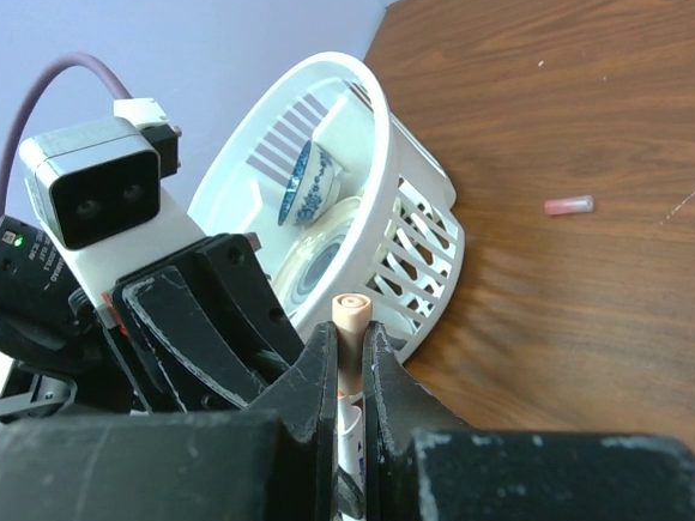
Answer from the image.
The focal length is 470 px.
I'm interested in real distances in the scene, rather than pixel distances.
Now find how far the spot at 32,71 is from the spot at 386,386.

I get 70.8 centimetres.

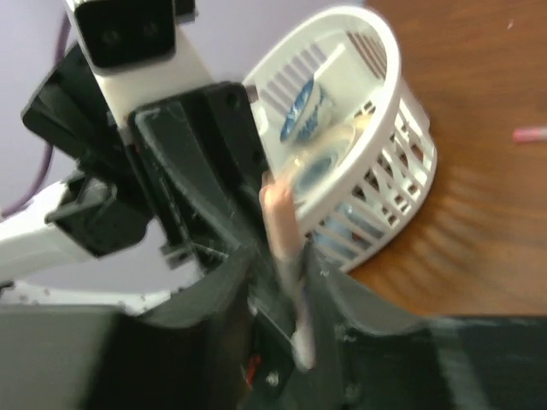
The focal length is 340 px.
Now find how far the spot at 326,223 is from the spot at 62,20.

I get 53.6 centimetres.

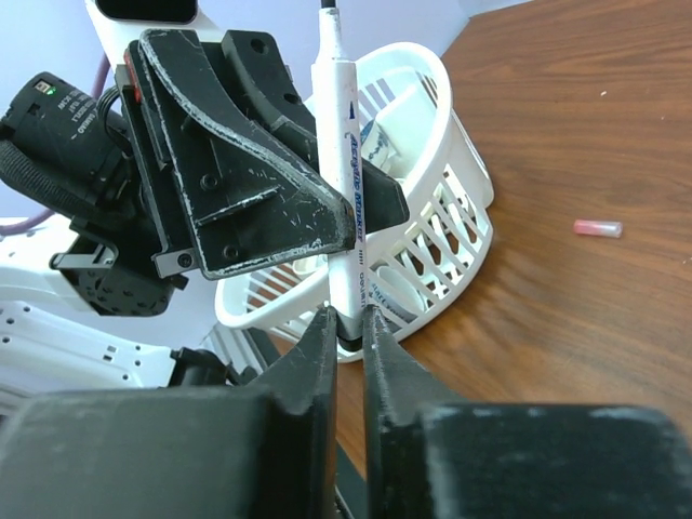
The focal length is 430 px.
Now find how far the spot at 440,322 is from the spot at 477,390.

I get 9.2 centimetres.

